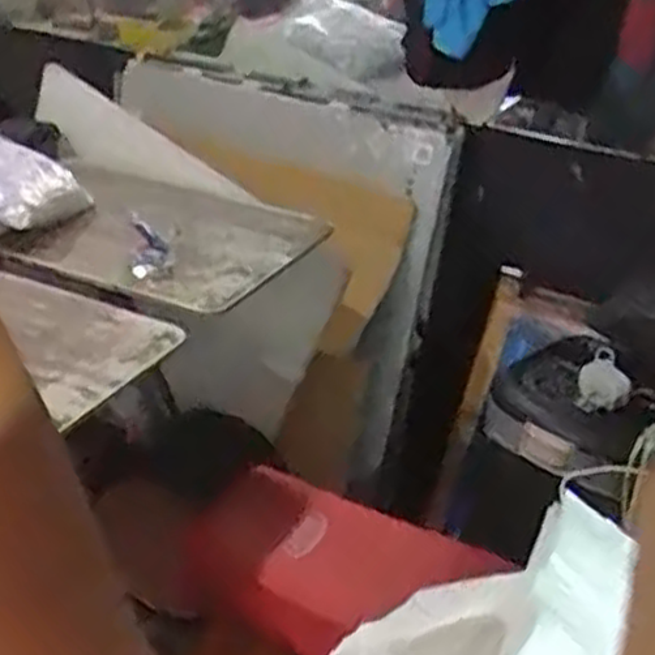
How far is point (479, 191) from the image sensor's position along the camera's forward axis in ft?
5.92

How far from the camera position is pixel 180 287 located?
4.239 feet

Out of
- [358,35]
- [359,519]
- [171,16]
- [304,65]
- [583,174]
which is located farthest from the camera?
[171,16]

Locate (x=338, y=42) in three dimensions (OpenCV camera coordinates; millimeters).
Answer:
(29, -750, 2450)

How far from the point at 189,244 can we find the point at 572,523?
926 mm

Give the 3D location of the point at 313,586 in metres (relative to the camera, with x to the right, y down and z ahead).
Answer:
(-0.017, 0.319, 1.170)

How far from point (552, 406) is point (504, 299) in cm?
47.1

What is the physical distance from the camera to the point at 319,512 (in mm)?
1231

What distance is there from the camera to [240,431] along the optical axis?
1.90 metres

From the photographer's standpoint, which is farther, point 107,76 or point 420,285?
point 107,76

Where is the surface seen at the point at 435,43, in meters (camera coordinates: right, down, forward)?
(0.179, -0.473, 1.550)

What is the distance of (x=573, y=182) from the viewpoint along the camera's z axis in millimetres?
1658

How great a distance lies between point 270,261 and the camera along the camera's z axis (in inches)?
53.73

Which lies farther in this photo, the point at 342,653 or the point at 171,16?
the point at 171,16

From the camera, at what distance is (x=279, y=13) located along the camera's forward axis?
2619 millimetres

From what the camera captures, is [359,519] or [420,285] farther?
[420,285]

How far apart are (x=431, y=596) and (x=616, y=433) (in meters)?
0.67

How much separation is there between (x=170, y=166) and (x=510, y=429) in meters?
0.76

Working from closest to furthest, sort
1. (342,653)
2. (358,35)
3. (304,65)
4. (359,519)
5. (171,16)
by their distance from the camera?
1. (342,653)
2. (359,519)
3. (304,65)
4. (358,35)
5. (171,16)

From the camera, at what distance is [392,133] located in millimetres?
1722

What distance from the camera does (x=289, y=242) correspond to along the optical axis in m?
1.48

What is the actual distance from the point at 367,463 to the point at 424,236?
0.44 metres

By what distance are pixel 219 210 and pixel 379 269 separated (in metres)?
0.37
